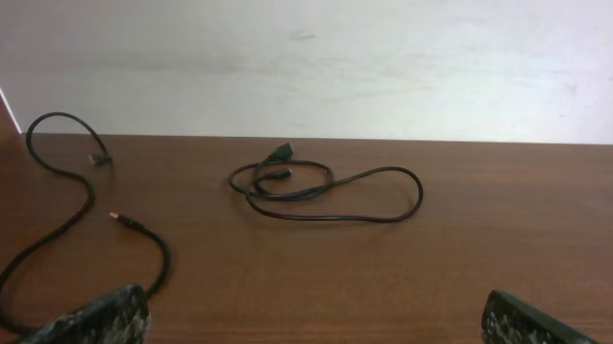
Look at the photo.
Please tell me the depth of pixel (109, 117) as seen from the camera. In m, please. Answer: Depth: 0.635 meters.
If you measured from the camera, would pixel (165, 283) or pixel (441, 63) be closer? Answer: Pixel (165, 283), I think.
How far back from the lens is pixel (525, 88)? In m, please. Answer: 0.569 meters.
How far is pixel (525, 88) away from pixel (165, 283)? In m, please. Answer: Around 0.603 meters, point to point.
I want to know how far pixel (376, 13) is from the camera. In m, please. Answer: 0.532 meters, roughly.
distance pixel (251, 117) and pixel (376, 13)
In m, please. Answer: Estimated: 0.262 meters.
